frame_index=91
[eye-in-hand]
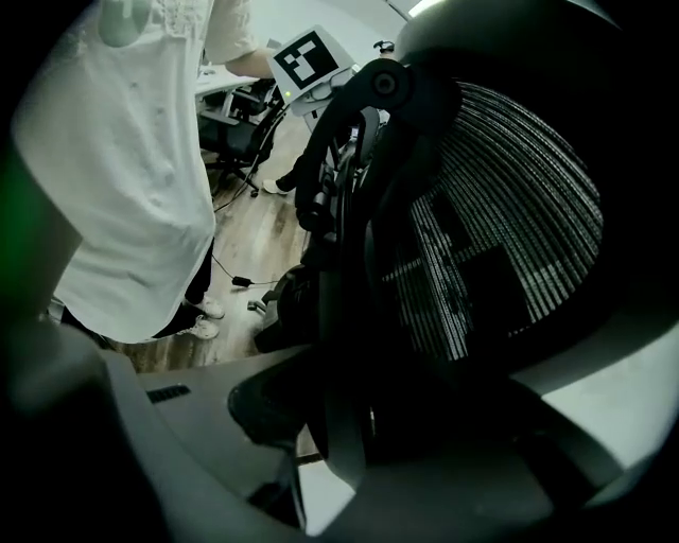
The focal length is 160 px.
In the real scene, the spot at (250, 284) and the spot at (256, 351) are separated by 426 mm, point to point.
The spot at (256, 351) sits 828 mm from the camera.
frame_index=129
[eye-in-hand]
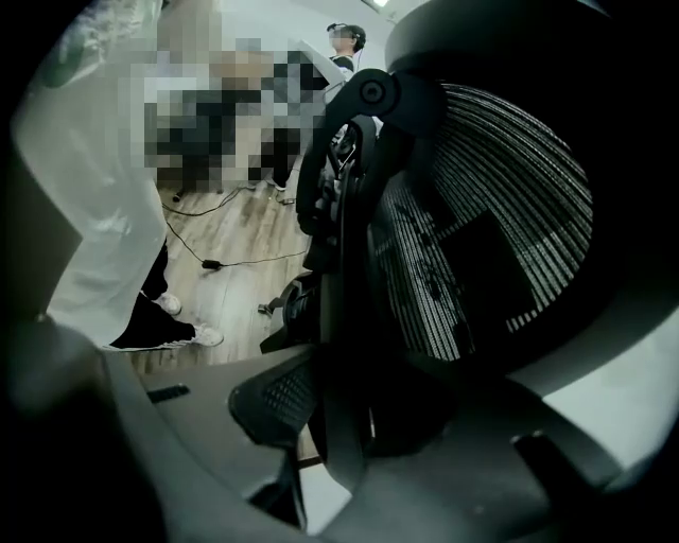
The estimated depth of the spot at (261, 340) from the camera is 856 mm.
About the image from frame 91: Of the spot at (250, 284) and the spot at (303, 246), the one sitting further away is the spot at (303, 246).
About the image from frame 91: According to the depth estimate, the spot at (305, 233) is 1422 mm from the camera.
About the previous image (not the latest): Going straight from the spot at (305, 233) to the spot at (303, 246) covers 142 mm.
